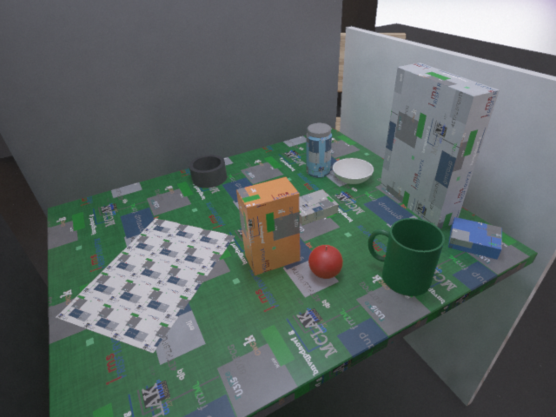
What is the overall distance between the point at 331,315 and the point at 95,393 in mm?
380

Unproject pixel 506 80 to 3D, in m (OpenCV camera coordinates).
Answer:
(0.449, -0.251, 0.708)

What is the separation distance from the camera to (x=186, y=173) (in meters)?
1.025

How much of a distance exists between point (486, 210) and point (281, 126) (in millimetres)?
609

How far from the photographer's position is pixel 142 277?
71.1 centimetres

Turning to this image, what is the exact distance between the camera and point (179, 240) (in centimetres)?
79.5

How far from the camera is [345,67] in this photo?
44.67 inches

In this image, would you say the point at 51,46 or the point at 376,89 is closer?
the point at 51,46

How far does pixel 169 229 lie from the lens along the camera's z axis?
82.6 cm

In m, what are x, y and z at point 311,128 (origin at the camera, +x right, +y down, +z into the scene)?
(0.085, -0.204, 0.914)

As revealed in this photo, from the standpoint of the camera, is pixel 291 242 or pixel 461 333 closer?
pixel 291 242

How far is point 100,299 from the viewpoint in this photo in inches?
26.45

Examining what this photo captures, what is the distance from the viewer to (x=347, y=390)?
118.5 cm

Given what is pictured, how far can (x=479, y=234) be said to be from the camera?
0.723 meters

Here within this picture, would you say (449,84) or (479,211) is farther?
(479,211)

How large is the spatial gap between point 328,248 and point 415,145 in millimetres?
303

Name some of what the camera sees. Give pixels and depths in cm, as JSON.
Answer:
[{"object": "box", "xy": [434, 140], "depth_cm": 71.3}, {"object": "mug", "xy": [406, 262], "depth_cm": 60.3}]

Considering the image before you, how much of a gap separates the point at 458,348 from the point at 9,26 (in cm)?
136.9
